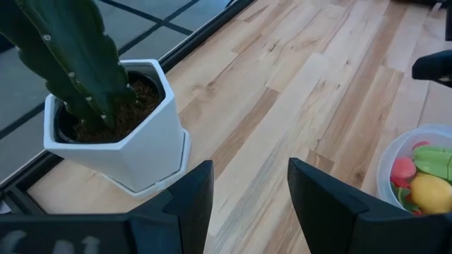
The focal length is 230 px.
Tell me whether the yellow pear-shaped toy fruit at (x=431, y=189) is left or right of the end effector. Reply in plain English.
From what I can see, right.
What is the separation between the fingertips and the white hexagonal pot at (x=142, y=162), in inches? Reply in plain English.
roughly 6.9 inches
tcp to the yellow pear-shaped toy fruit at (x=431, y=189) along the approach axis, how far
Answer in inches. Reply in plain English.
Around 5.5 inches to go.
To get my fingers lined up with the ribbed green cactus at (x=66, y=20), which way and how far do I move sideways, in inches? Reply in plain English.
Probably 4.9 inches to the left.
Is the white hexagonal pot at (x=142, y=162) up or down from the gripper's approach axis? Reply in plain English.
In the gripper frame, the vertical direction toward the white hexagonal pot at (x=142, y=162) is down.
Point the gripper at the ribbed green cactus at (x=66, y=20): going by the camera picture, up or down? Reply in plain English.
I'd say up.
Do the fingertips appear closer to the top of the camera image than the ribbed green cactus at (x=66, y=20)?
No.
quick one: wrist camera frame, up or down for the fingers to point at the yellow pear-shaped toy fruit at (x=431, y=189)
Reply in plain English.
Down from the camera's view.
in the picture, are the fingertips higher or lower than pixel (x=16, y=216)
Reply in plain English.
In the picture, the fingertips appear higher than pixel (x=16, y=216).
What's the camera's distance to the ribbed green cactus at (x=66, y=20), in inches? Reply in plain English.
The camera is 6.3 inches from the ribbed green cactus at (x=66, y=20).
